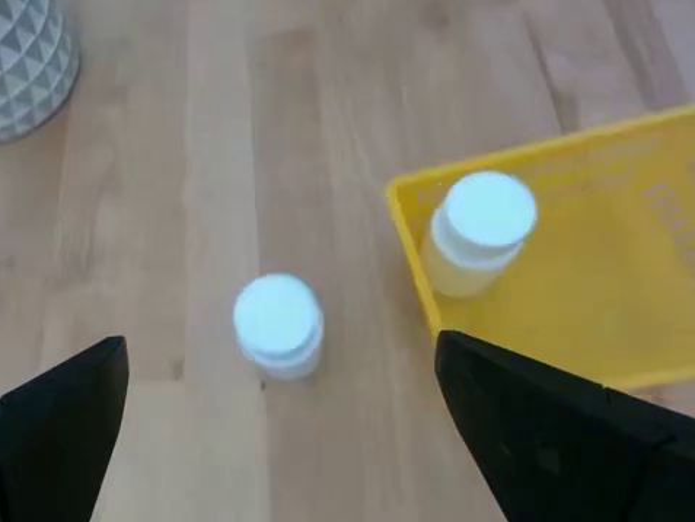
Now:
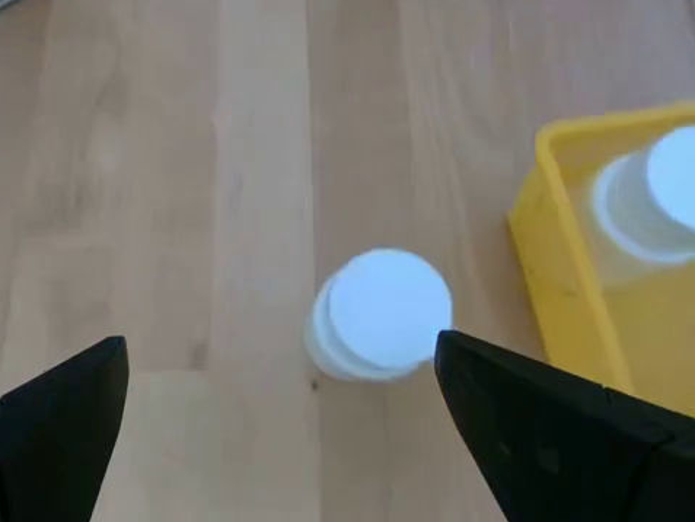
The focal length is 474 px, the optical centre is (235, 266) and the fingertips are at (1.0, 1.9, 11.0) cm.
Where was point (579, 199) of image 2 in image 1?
[428, 229]
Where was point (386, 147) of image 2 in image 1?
[313, 202]
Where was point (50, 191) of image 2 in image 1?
[69, 256]
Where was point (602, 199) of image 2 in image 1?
[436, 228]
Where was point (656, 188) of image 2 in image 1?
[452, 218]
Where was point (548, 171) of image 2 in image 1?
[394, 212]
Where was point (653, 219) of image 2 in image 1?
[457, 239]
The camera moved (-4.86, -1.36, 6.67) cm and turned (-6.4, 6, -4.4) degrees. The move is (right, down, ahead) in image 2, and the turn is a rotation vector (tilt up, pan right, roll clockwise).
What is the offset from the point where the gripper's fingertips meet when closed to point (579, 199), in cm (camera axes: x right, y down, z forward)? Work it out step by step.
In image 1: (428, 229)
Lens distortion: small
Without the rotation = (428, 229) rotated by (6.4, -6, 4.4) degrees = (379, 190)
Disparity in x = 379 - 579 = -200 px
Pixels from centre = 379 - 235 = 144 px
Depth = (focal length * move right - pixels from centre * move ahead) / disparity = (474 * (-4.86) - 144 * 6.67) / (-200) = (-2303.64 - 960.48) / (-200) = -3264.12 / (-200) = 16.3 cm
Right of the camera ~ 12.0 cm
Down from the camera ~ -2.4 cm
Offset = (right, down, depth) - fingertips = (12.0, -2.4, 16.3) - (1.0, 1.9, 11.0) = (11.0, -4.3, 5.3) cm
Is that point where the fingertips would close? no
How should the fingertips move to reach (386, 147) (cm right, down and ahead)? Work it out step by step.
In image 1: (313, 202)
Lens distortion: small
Without the rotation = (313, 202) rotated by (6.4, -6, 4.4) degrees = (271, 153)
Disparity in x = 271 - 386 = -115 px
Pixels from centre = 271 - 235 = 36 px
Depth = (focal length * move right - pixels from centre * move ahead) / disparity = (474 * (-4.86) - 36 * 6.67) / (-115) = (-2303.64 - 240.12) / (-115) = -2543.76 / (-115) = 22.1 cm
Right of the camera = (x - centre x) * depth / focal length = (386 - 235) * 22.1 / 474 = 7.0 cm
Down from the camera = (y - centre y) * depth / focal length = (147 - 266) * 22.1 / 474 = -5.5 cm
Offset = (right, down, depth) - fingertips = (7.0, -5.5, 22.1) - (1.0, 1.9, 11.0) = (6.0, -7.4, 11.1) cm
Is that point where the fingertips would close? no
